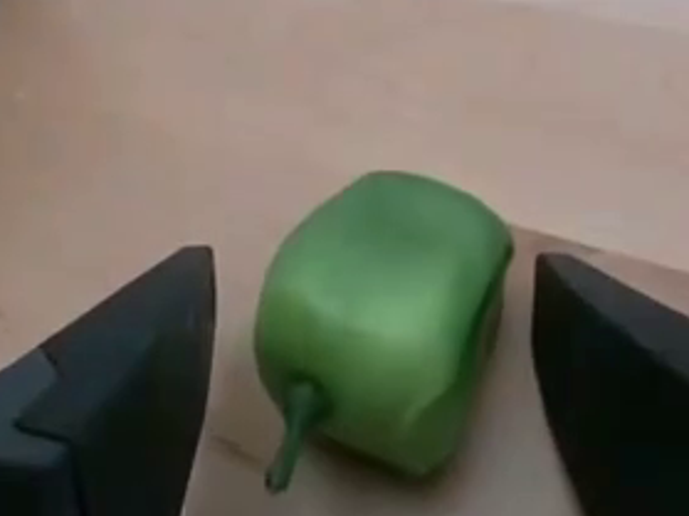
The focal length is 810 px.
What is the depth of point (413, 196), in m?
0.095
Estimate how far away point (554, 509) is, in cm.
9.0
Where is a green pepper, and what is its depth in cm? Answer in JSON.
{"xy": [379, 317], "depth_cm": 8.3}
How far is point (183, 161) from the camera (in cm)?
13.4
